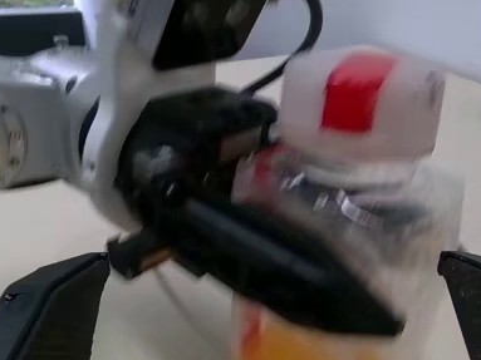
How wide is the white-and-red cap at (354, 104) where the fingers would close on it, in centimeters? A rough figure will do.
3 centimeters

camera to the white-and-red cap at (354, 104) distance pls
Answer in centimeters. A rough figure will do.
12 centimeters

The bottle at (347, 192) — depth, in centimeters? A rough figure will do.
13 centimeters

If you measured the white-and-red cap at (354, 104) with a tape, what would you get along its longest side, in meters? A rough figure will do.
0.04 meters

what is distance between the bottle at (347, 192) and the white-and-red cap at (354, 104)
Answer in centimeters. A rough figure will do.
2 centimeters

